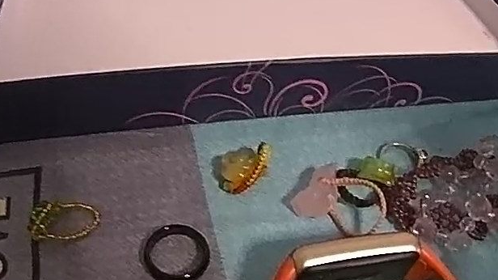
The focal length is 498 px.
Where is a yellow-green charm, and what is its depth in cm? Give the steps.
Position in the image: (240, 166)
Edge pixels: (215, 177), (269, 162)
Size in pixels = sqrt((269 - 215)^2 + (177 - 162)^2) = 56 px
Physical size ≈ 2.1 cm
Distance from the camera = focal length * physical size / size in pixels = 498 * 2.1 / 56 = 18.7 cm
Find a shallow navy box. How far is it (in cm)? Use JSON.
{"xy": [265, 103], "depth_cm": 20.3}
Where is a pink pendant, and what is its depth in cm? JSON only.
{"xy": [315, 196], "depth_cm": 18.3}
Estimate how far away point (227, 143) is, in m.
0.201
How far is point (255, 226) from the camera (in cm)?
17.4
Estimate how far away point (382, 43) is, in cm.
25.4
